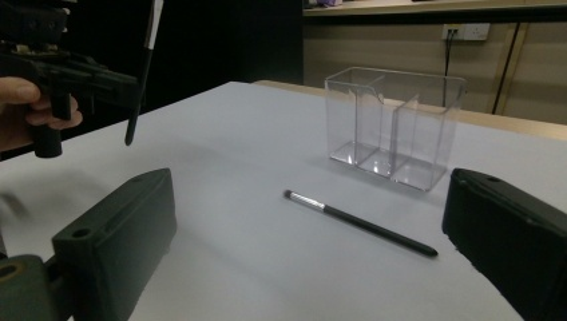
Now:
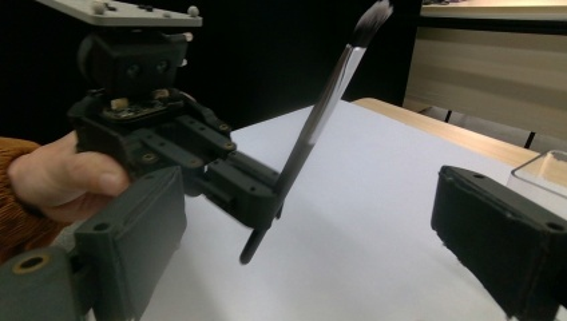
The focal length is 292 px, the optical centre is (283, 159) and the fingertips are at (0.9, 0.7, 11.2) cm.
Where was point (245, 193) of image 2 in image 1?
[120, 83]
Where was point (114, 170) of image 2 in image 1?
[28, 83]
